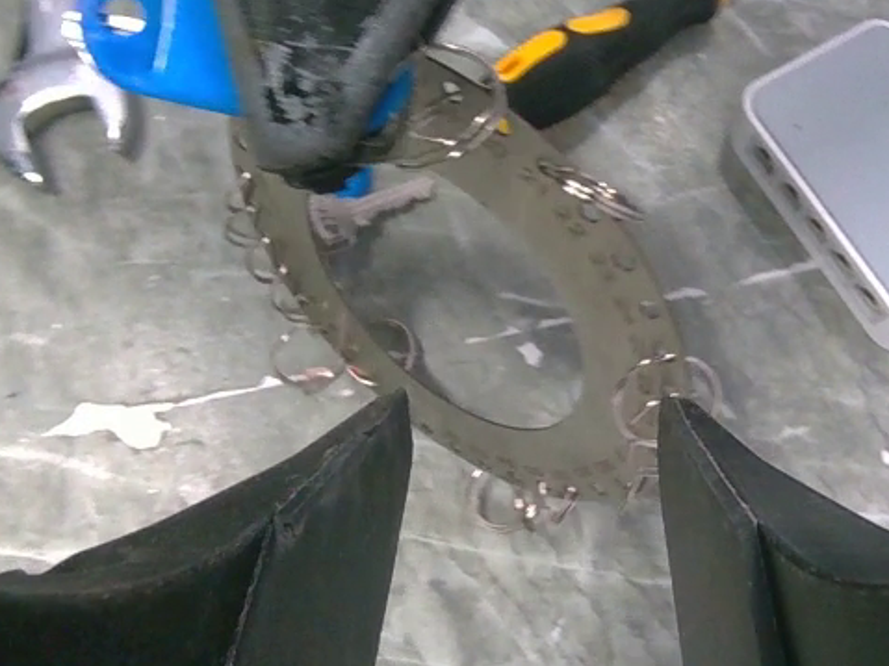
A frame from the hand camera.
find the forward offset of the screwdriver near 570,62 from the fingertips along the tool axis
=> 15.5 cm.
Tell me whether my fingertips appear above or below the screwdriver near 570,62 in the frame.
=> Below.
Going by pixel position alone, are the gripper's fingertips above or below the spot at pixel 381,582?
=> Above.
